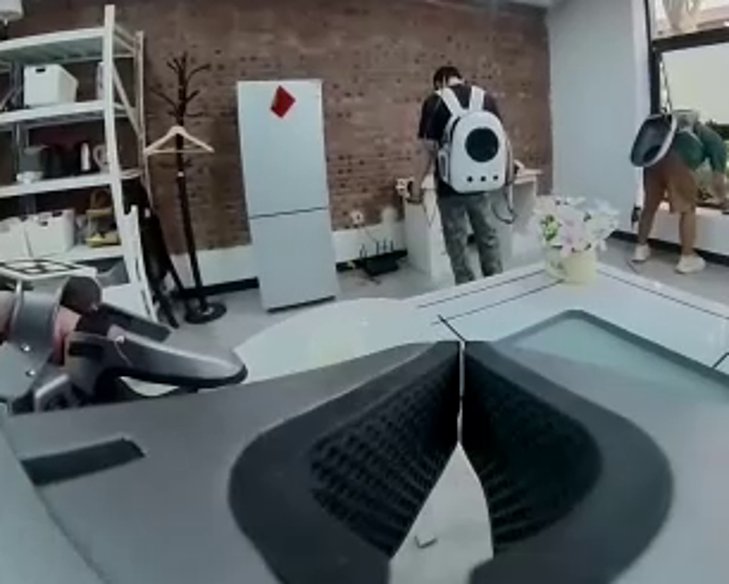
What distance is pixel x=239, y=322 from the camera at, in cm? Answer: about 264.3 cm
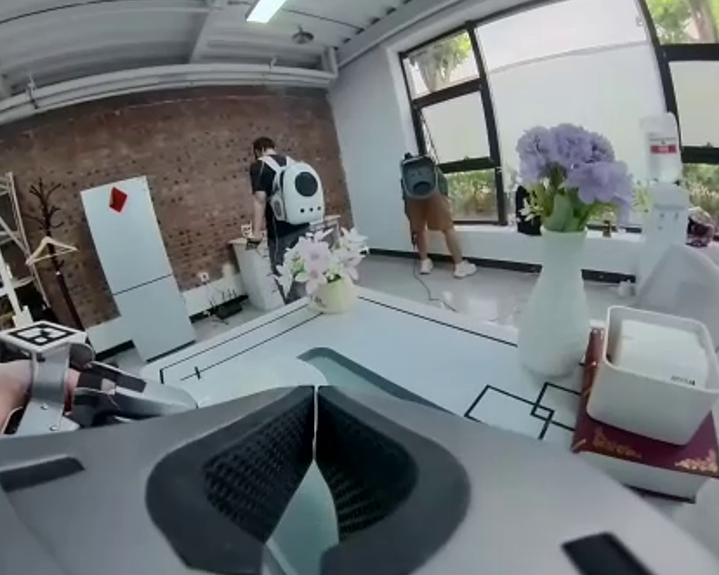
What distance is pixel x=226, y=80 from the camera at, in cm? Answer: about 217.3 cm
